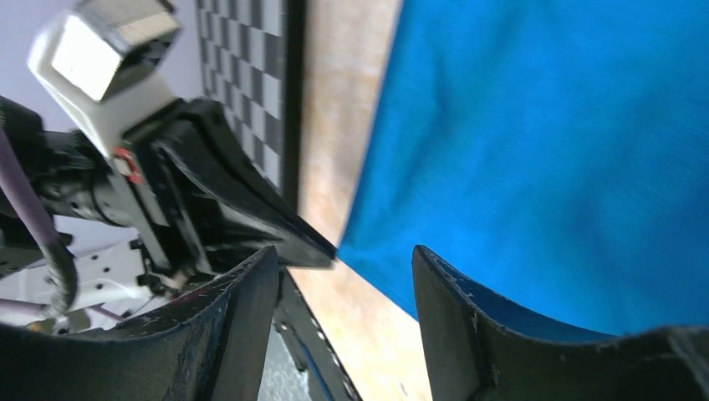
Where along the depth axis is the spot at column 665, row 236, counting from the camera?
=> Around 11.7 cm
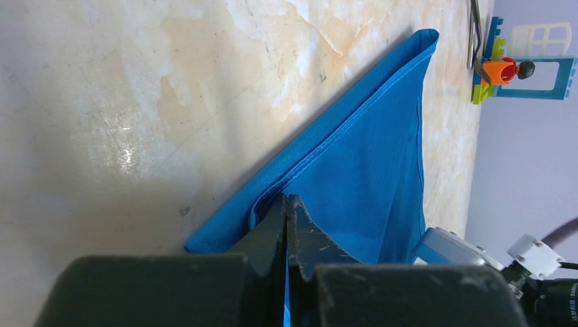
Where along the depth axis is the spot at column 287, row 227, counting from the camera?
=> Around 10.3 cm
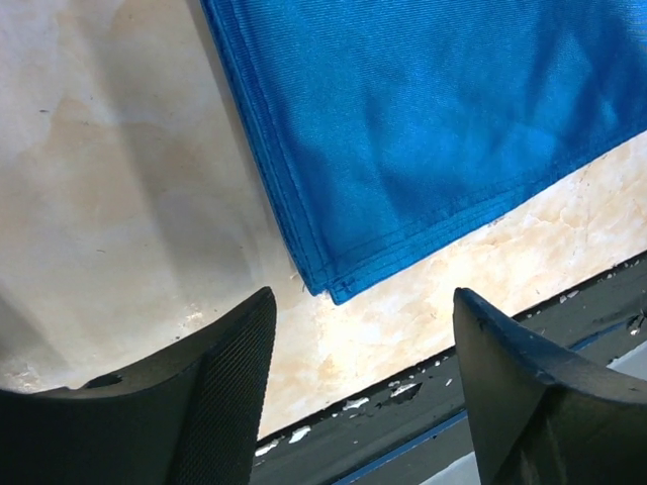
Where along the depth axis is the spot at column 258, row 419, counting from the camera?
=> Around 12.6 cm
